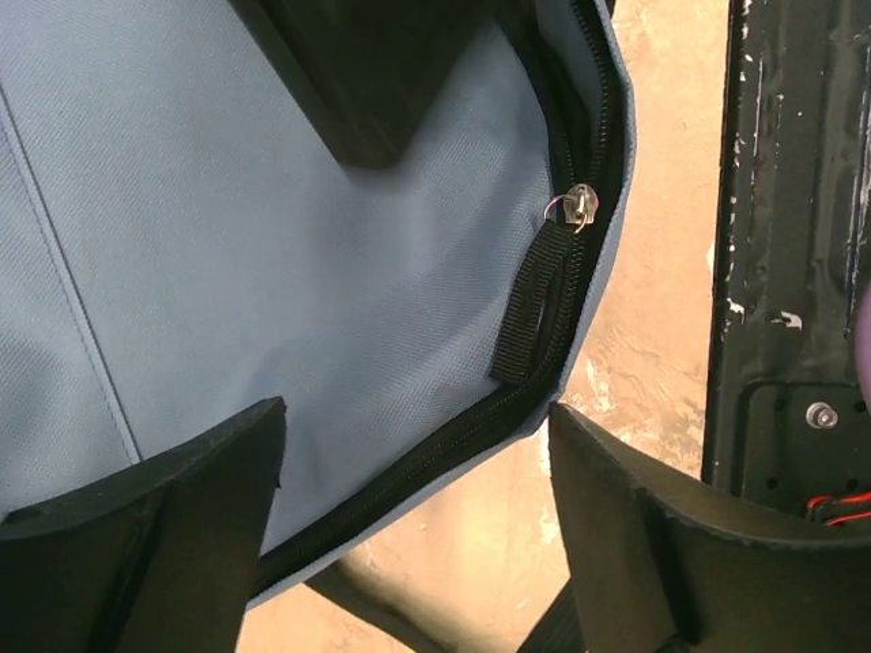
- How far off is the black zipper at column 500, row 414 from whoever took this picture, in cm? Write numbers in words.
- sixteen centimetres
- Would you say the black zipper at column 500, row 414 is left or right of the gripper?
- right
